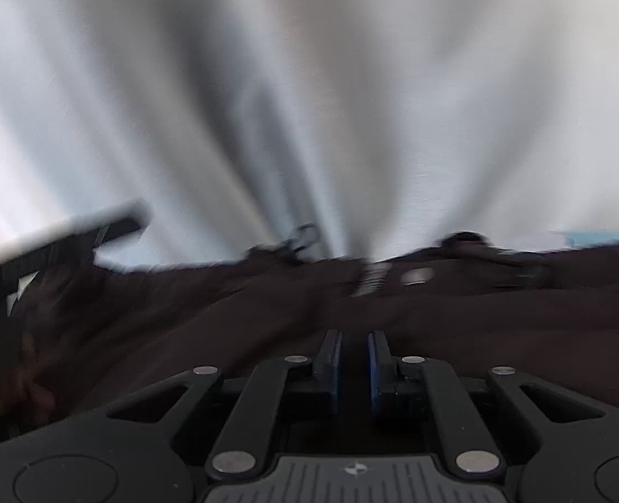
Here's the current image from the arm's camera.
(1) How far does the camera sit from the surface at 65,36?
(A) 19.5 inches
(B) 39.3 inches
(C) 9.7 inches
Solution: C
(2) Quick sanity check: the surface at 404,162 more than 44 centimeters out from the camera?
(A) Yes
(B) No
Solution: B
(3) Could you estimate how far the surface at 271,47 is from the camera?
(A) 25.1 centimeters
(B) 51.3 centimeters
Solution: A
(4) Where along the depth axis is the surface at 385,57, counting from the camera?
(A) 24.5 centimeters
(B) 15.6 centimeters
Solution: A
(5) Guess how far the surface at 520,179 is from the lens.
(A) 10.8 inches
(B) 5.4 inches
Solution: A
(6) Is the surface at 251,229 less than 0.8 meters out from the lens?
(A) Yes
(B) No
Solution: A
